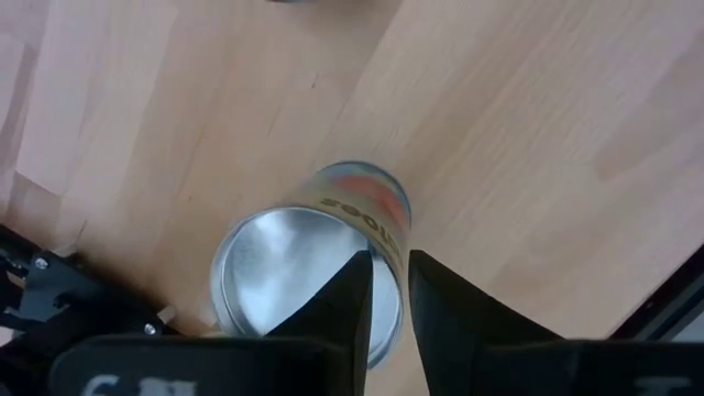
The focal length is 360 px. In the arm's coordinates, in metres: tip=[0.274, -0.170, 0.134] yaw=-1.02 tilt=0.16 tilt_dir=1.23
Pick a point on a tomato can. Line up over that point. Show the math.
Tomato can: pixel (304, 275)
Where the gripper would land: (388, 248)
Gap right in the image ≈ -0.030 m
Gap up in the image ≈ -0.010 m
Image right, in the arm's axes = (cos(yaw), sin(yaw)) = (cos(-1.02), sin(-1.02)) = (0.523, -0.852)
Image up, in the arm's axes = (-sin(yaw), cos(yaw)) = (0.852, 0.523)
Move = gap right * image right + gap up * image up = -0.030 * (0.523, -0.852) + (-0.010) * (0.852, 0.523) = (-0.024, 0.020) m
Target = tip + move = (0.274, -0.170) + (-0.024, 0.020) = (0.250, -0.150) m
Distance to move = sqrt((-0.024)^2 + 0.020^2) = 0.031 m
Lined up to begin with (within 0.02 m)? 0.031 >= 0.02, so no
